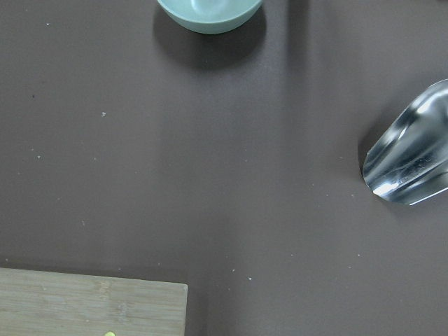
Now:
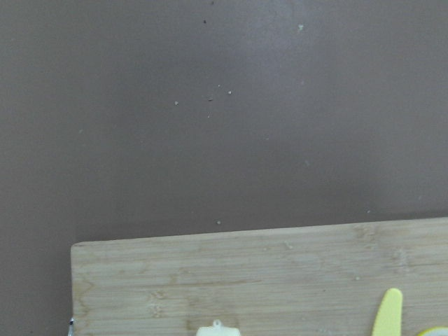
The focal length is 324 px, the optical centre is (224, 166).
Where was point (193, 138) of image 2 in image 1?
[3, 189]
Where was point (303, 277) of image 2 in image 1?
[49, 313]
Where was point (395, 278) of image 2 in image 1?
[115, 325]
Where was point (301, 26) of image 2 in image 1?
[104, 113]
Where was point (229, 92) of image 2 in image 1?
[39, 157]
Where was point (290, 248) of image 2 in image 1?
[45, 289]
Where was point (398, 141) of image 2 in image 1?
[153, 216]
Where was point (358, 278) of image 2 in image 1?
[88, 321]
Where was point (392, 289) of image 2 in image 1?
[110, 332]
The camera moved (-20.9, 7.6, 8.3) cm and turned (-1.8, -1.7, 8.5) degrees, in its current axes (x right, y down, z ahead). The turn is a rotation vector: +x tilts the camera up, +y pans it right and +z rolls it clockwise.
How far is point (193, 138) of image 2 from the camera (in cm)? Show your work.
Match in image 1: (3, 189)
Lens distortion: small
With the camera's turn undone = (3, 189) rotated by (1.8, 1.7, -8.5) degrees = (22, 209)
Parallax in x = 22 - 193 = -171 px
Pixels from centre = 22 - 224 = -202 px
Depth = (focal length * move right - pixels from centre * move ahead) / parallax = (324 * (-20.9) - (-202) * 8.3) / (-171) = (-6771.6 - (-1676.6)) / (-171) = -5095 / (-171) = 29.8 cm
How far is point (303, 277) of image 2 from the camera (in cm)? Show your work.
Match in image 1: (49, 313)
Lens distortion: small
With the camera's turn undone = (49, 313) rotated by (1.8, 1.7, -8.5) degrees = (86, 322)
Parallax in x = 86 - 303 = -217 px
Pixels from centre = 86 - 224 = -138 px
Depth = (focal length * move right - pixels from centre * move ahead) / parallax = (324 * (-20.9) - (-138) * 8.3) / (-217) = (-6771.6 - (-1145.4)) / (-217) = -5626.2 / (-217) = 25.9 cm
